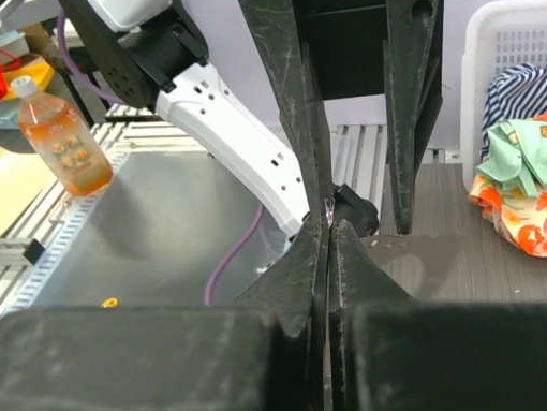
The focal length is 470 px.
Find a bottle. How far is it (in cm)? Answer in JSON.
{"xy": [55, 130], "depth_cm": 67.7}
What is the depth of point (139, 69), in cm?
42.6
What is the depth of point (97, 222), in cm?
72.3
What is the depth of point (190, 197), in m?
0.736
